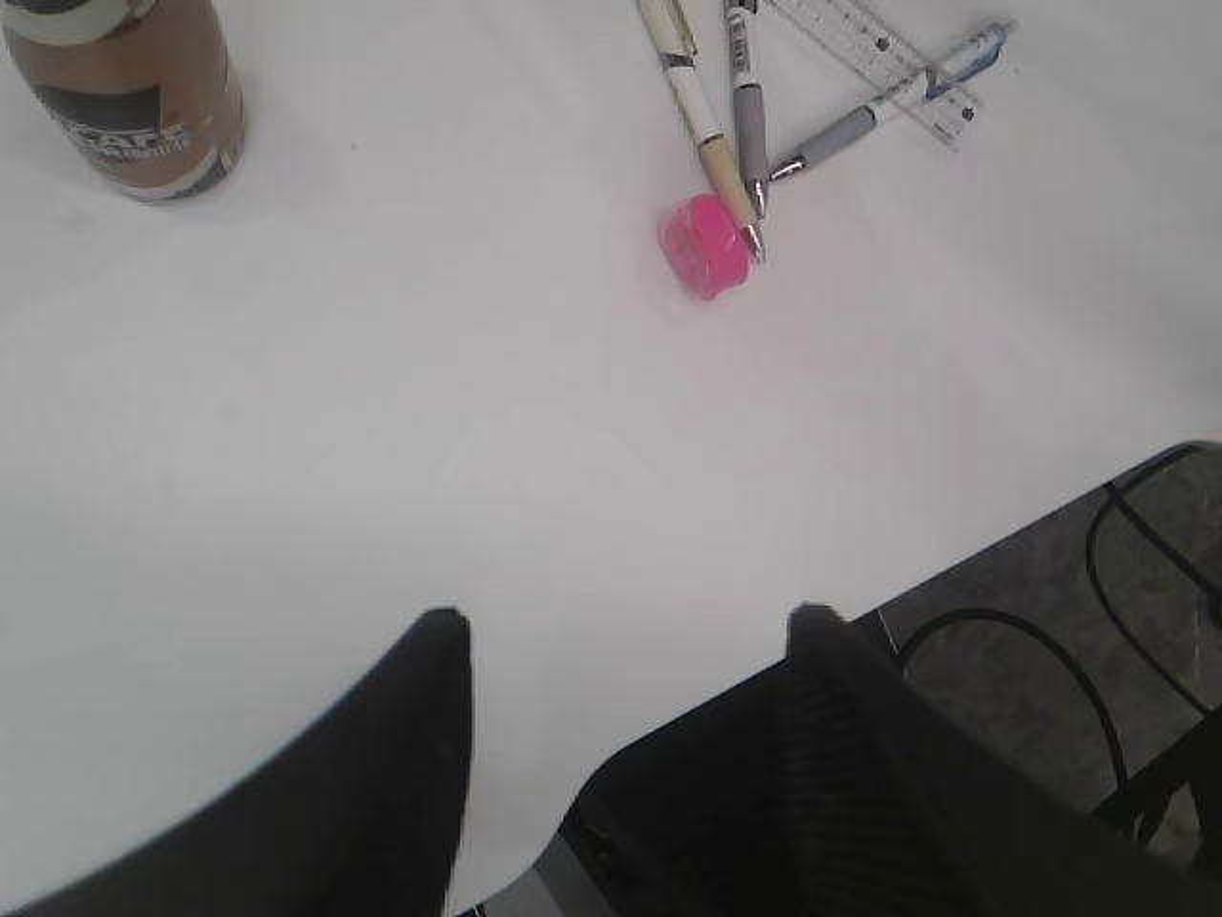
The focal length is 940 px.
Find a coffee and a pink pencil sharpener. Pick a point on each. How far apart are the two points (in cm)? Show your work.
Coffee: pixel (123, 88), depth ≈ 26.1 cm
Pink pencil sharpener: pixel (705, 245), depth ≈ 36.0 cm
Difference in the image plane ≈ 17.2 cm
Depth difference = 36.0 − 26.1 = 9.9 cm
Distance = √(difference in the image plane² + depth difference²) = √(17.2² + 9.9²) = 19.8 cm
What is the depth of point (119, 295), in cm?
33.7
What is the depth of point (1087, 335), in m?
0.438
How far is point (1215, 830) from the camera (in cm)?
48.2
